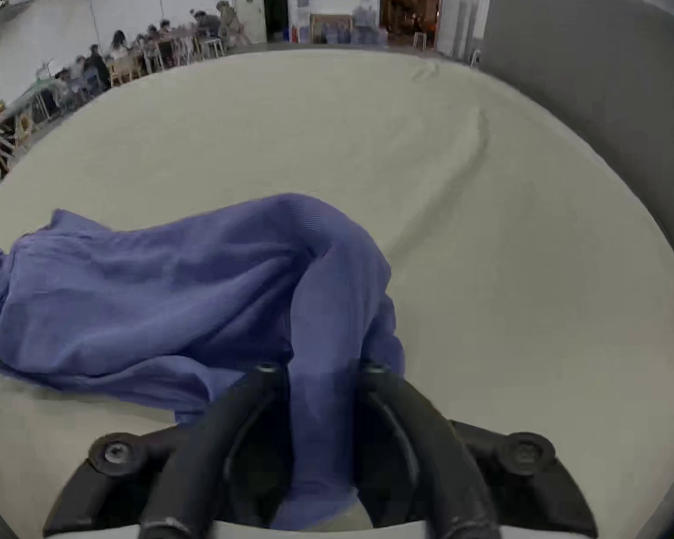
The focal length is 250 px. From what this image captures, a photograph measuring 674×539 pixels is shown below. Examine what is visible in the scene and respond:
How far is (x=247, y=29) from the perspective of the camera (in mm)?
4217

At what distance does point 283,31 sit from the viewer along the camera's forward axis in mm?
4631

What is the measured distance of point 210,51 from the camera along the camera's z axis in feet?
11.338

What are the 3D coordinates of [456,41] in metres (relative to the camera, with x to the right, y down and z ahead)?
(2.994, -5.255, 3.917)

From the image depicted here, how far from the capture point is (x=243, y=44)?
453.2 cm

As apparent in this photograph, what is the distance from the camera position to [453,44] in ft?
13.170

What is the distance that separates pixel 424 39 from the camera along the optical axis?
15.632ft

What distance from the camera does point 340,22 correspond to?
4113 millimetres

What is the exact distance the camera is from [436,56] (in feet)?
14.838

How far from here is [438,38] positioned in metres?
4.360
